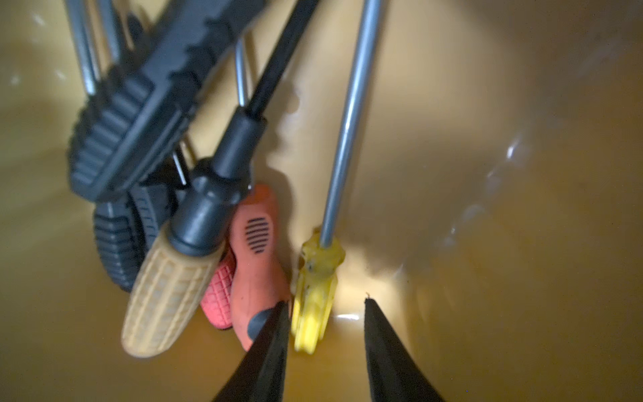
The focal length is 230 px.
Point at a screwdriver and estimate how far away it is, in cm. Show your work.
Location: (322, 252)
Edge pixels: (298, 350), (375, 49)
Apparent size = sqrt((375 - 298)^2 + (350 - 49)^2) = 311 px
Physical size ≈ 13.1 cm
Depth = focal length * physical size / apparent size = 230 * 13.1 / 311 = 9.7 cm
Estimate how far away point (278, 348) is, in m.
0.08
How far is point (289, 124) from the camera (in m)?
0.09
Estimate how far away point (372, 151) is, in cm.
9.0
